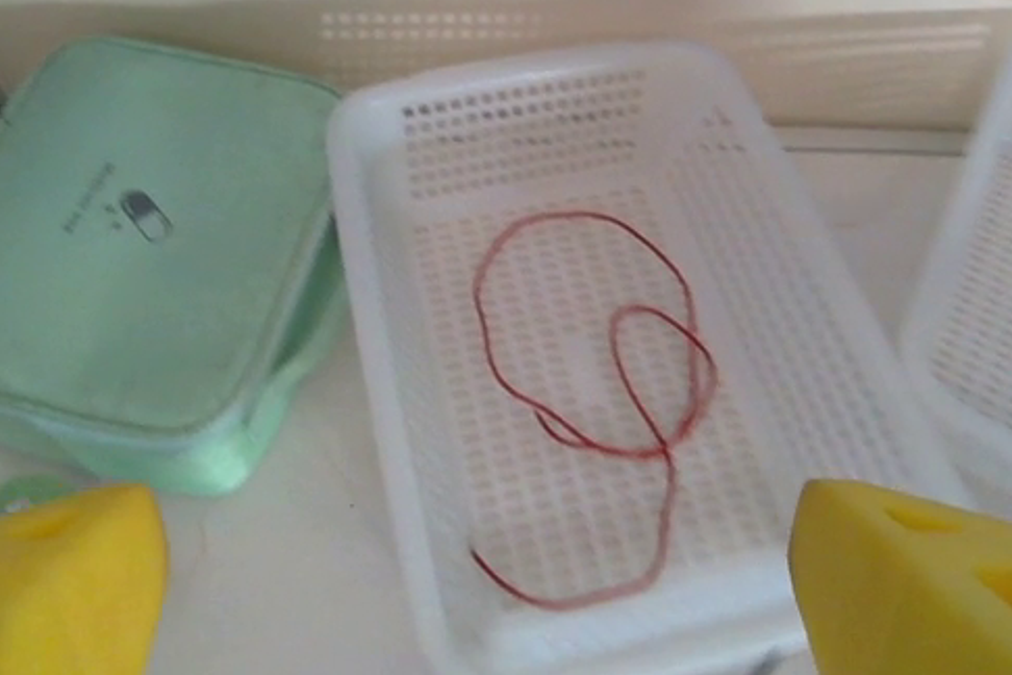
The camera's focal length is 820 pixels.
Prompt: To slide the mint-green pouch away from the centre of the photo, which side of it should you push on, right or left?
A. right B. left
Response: A

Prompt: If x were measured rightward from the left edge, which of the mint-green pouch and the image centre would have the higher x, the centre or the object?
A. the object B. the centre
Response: B

